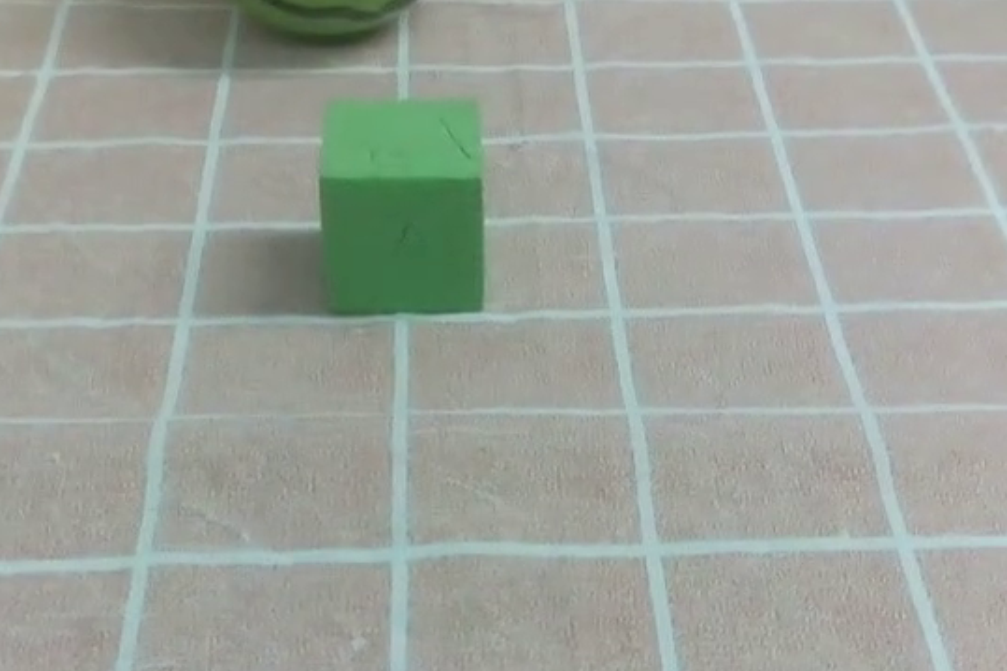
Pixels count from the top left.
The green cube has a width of 3.6 cm.
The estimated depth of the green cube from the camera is 36.8 cm.
